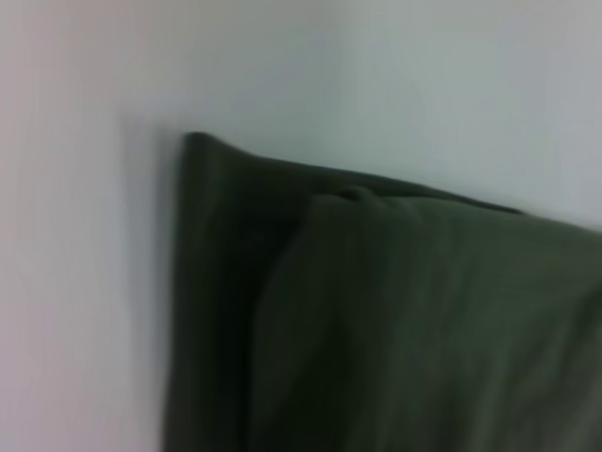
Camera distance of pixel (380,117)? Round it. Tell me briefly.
Somewhere near 25 cm.
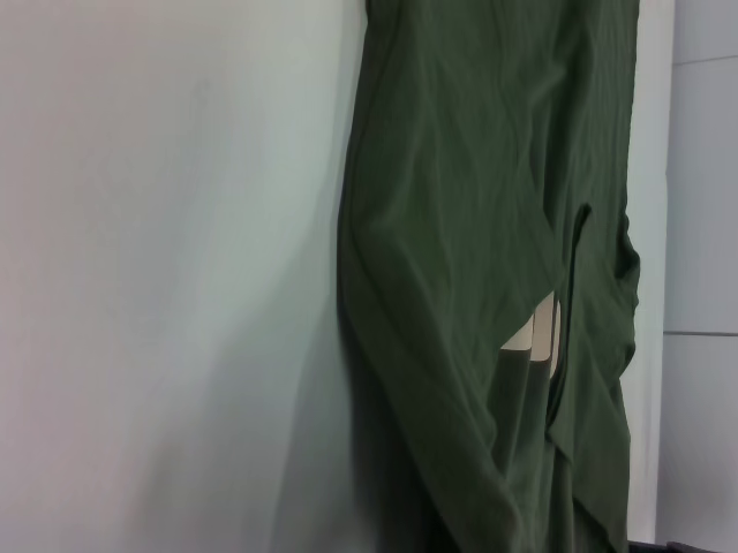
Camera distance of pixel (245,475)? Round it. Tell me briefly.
Somewhere near 17 cm.
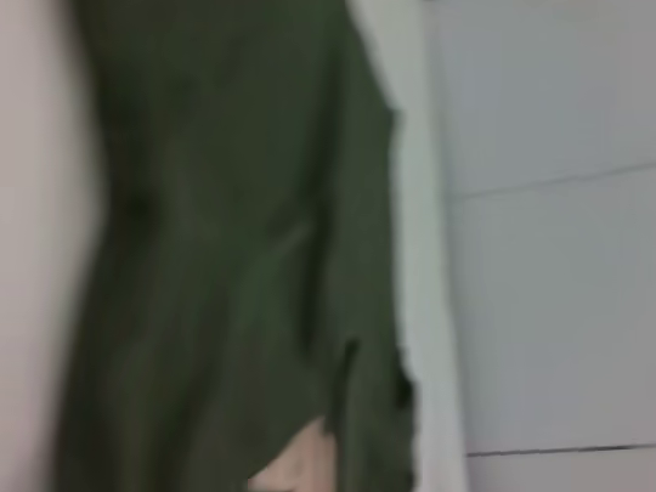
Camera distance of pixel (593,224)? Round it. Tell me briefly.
Somewhere near 102 cm.
